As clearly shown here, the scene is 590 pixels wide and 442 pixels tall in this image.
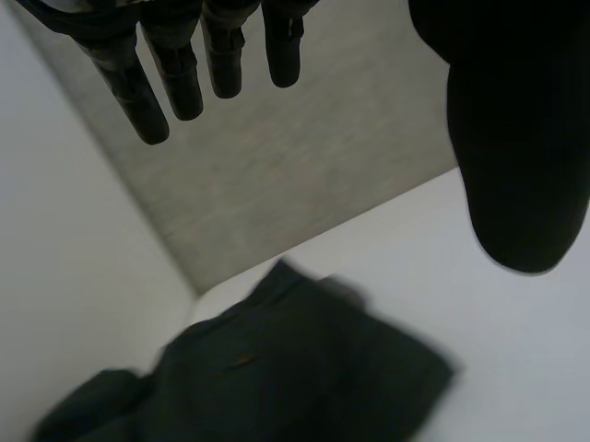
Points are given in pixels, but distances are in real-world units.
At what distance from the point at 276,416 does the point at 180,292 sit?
44.9cm

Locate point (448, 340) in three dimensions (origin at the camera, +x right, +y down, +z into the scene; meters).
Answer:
(0.135, 0.103, 0.318)

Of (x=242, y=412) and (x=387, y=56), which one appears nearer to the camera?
(x=242, y=412)

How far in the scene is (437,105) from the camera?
667mm

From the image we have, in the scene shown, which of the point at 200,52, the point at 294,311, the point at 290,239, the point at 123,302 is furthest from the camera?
the point at 290,239

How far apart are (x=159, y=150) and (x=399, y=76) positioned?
0.46m

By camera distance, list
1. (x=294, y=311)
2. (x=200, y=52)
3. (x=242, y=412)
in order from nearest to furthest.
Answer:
(x=242, y=412) < (x=294, y=311) < (x=200, y=52)

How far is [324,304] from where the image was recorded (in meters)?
0.37

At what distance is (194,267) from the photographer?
0.73 metres

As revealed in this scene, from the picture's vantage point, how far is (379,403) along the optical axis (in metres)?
0.26

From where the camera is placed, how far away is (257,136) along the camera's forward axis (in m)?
0.66

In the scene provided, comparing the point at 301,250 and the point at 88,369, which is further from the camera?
the point at 301,250

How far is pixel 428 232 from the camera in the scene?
512 mm

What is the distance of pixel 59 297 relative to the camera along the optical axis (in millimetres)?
404

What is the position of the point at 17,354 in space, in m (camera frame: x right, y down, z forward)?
(-0.256, 0.120, 0.330)

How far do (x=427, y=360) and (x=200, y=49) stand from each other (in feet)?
1.92

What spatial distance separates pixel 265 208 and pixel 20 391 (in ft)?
1.52

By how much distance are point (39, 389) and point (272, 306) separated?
23.0 cm

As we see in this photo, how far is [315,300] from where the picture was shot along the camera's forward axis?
38.0 centimetres

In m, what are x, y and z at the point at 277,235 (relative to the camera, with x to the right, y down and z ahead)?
(-0.036, 0.022, 0.720)

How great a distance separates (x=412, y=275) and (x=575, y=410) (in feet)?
0.72

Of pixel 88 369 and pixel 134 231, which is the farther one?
pixel 134 231

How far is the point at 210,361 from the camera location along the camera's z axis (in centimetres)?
34.3
